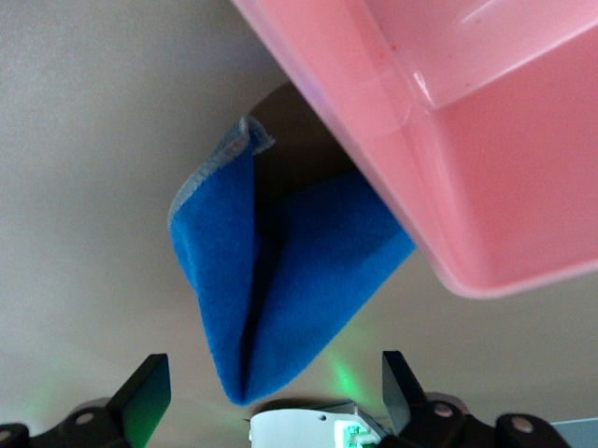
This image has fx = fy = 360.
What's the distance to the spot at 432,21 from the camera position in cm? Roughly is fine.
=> 15 centimeters
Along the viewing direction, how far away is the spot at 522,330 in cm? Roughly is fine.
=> 32 centimeters
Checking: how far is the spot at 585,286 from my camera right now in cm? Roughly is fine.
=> 27 centimeters
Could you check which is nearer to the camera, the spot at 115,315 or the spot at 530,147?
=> the spot at 530,147
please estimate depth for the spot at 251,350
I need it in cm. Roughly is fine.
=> 17 centimeters
